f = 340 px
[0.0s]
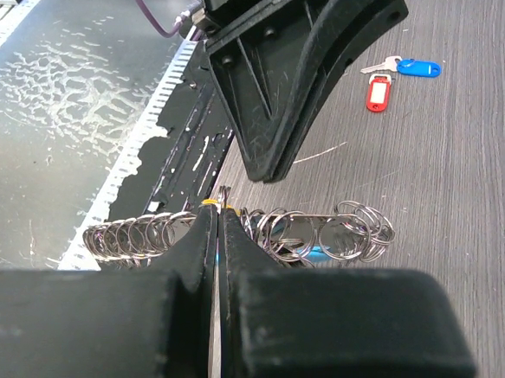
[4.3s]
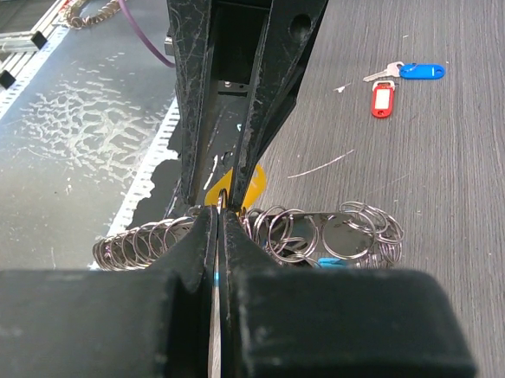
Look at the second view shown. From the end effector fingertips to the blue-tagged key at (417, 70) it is 0.383 m.
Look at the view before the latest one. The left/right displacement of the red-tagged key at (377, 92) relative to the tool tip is 0.184 m to the right.
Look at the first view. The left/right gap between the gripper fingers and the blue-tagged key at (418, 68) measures 0.240 m to the right.
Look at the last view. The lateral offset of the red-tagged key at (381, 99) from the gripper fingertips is 0.190 m to the right.
